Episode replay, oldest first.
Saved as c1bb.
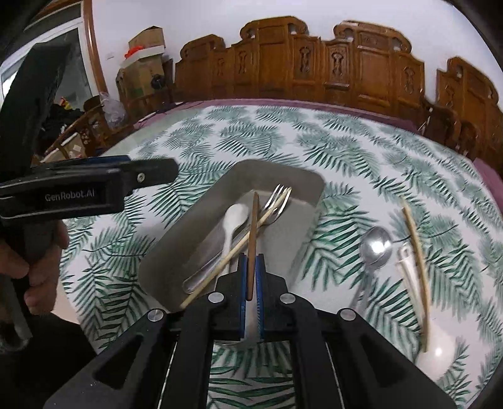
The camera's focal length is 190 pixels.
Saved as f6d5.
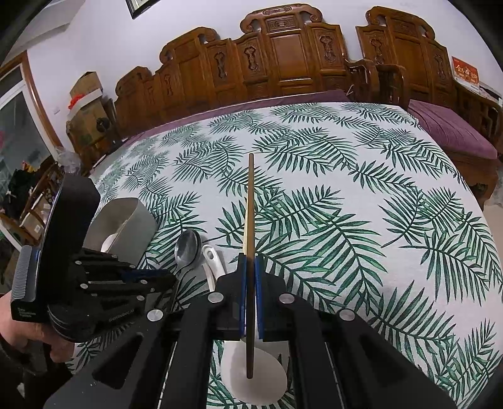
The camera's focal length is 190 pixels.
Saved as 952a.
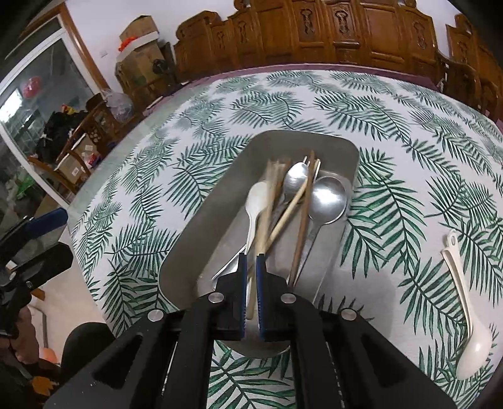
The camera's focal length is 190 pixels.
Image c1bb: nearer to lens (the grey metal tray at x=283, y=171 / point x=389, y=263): point x=389, y=263
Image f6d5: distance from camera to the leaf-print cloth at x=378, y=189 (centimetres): 22.1
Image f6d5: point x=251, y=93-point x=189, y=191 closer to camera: point x=189, y=191
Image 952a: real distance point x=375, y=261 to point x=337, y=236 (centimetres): 4.7
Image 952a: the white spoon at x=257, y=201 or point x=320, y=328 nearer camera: point x=320, y=328
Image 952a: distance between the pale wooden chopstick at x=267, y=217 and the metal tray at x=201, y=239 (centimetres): 7.0
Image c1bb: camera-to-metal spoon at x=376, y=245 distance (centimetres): 18.0
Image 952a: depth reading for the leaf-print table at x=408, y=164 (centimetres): 19.2
